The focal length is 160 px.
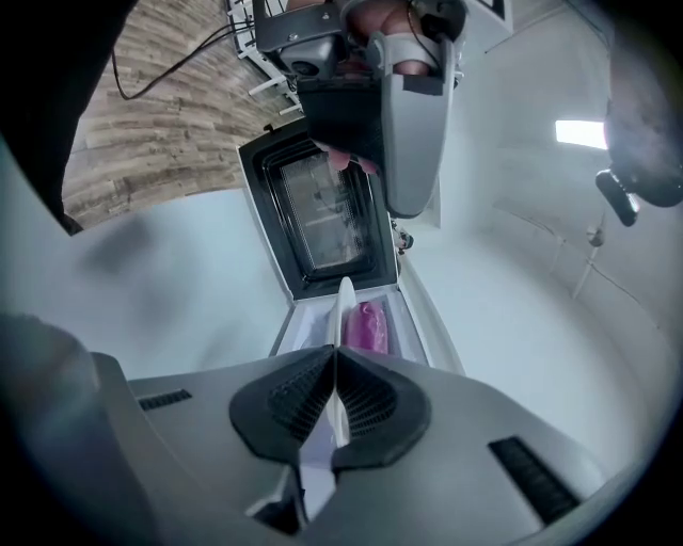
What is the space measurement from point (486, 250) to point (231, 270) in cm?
265.2

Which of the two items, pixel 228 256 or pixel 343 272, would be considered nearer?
pixel 228 256

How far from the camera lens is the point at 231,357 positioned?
186 mm

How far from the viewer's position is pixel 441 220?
2.17 metres

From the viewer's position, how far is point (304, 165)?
25.8cm

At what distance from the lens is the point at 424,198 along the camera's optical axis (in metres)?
0.08

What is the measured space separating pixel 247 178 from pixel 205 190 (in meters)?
1.03

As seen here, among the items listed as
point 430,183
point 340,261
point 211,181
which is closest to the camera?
point 430,183

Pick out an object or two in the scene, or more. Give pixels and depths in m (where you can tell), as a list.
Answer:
- plate (344, 310)
- eggplant (369, 325): 0.148 m

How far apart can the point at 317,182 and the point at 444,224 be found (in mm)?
2605

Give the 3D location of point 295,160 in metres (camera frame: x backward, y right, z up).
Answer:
(-0.254, -0.078, 0.194)

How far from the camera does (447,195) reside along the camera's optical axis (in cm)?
195.7

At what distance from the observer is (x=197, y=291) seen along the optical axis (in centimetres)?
16.3

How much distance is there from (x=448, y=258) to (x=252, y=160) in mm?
2247

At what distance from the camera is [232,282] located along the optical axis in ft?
0.74

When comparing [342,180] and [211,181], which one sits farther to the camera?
[211,181]

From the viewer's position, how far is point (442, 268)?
173.5 centimetres

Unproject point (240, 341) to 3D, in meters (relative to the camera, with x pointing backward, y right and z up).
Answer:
(-0.213, -0.150, -0.113)
